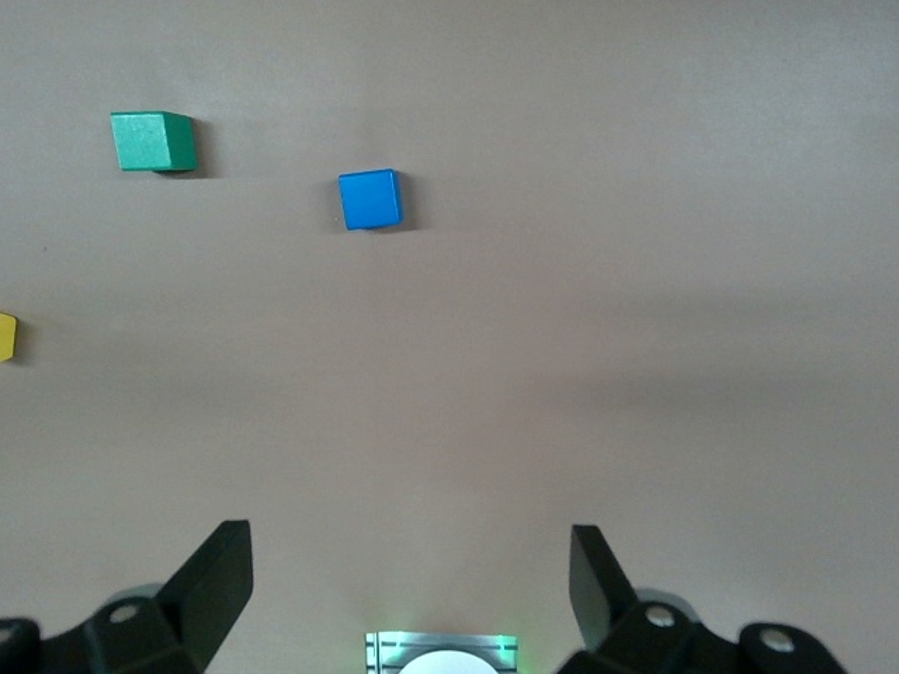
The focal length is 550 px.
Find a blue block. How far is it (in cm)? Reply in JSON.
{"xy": [370, 193], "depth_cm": 49.4}
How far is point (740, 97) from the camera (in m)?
0.508
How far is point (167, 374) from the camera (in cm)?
59.5
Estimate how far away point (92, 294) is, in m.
0.570
